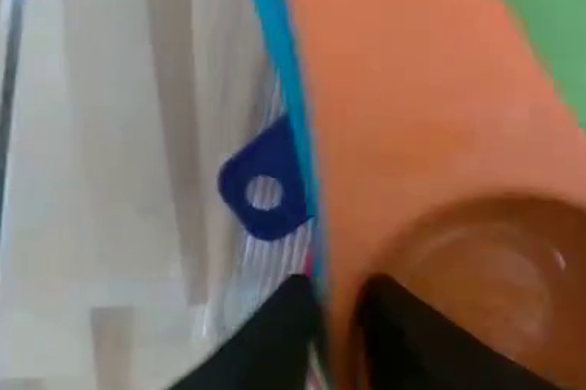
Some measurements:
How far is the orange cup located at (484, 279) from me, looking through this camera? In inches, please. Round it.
4 inches
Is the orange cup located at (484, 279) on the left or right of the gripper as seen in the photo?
Right
